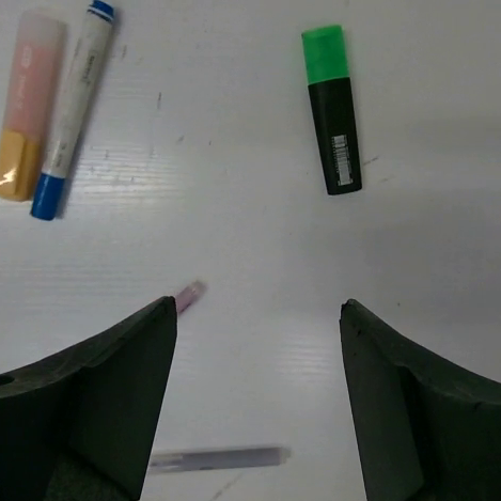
> Guess the length of the blue cap at pixel (48,191). Tell me briefly.
3.0 centimetres, roughly.
> Need the green-capped highlighter at pixel (324,43)'s length. Tell me briefly.
Looks like 10.4 centimetres.
> will need to grip the green-capped highlighter at pixel (324,43), how wide is it
Tell me briefly.
Maybe 2.6 centimetres.
